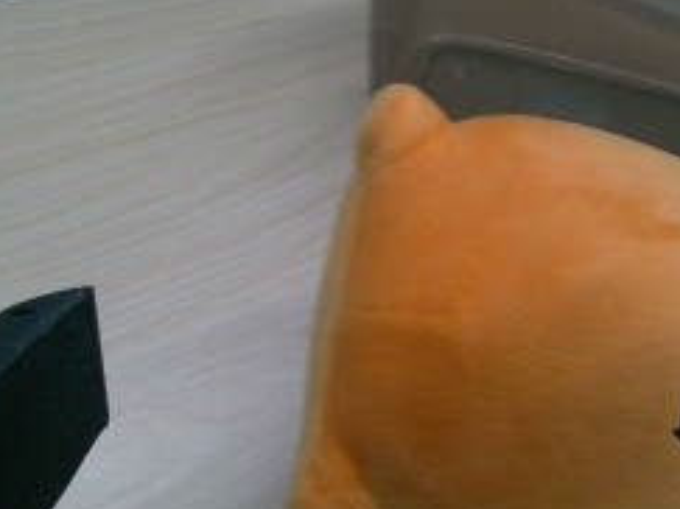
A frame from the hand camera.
So how much further back is the spot at (160, 124) than the spot at (275, 275), then? I need it in cm. Return JSON.
Answer: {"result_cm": 6.7}
How far away does the plush @ (558, 364) sit from the point where this was shot? I need it in cm. Return JSON.
Answer: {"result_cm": 11.3}
Which is nearest the camera out of the spot at (158, 79) and the spot at (54, 286)? Return JSON.
Answer: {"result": "spot at (54, 286)"}
which one is more distant the spot at (1, 146) or the spot at (267, 82)
Return JSON.
Answer: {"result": "spot at (267, 82)"}
How distant is the spot at (275, 275) from the plush @ (558, 364)? I need it in cm. Return JSON.
Answer: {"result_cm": 15.6}
camera to the spot at (603, 104) distance pls
I need it in cm. Return JSON.
Answer: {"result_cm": 34.7}
Could you tell me how far apart the spot at (603, 104) and the spot at (54, 286) really are? I need it in cm. Return JSON.
Answer: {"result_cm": 29.9}
how far away is the spot at (1, 146) from the spot at (158, 79)
I need it in cm. Return JSON.
Answer: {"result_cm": 9.2}
